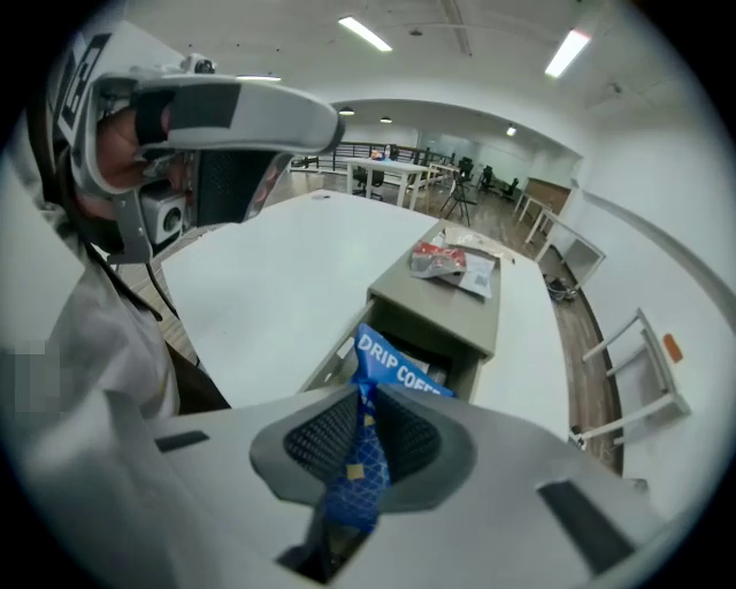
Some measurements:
Query: Find out if point (289, 259) is farther than 8 inches from the camera
a: No b: Yes
Result: b: Yes
Query: Find out if point (319, 177) is farther than 80 inches from the camera
a: No b: Yes
Result: b: Yes
Query: Find out if point (430, 255) is farther than 11 inches from the camera
a: Yes b: No
Result: b: No
Query: Find out if point (266, 165) is farther than 1.5 inches from the camera
a: No b: Yes
Result: b: Yes
Query: Find out if point (519, 380) is farther than 3.8 inches from the camera
a: Yes b: No
Result: a: Yes
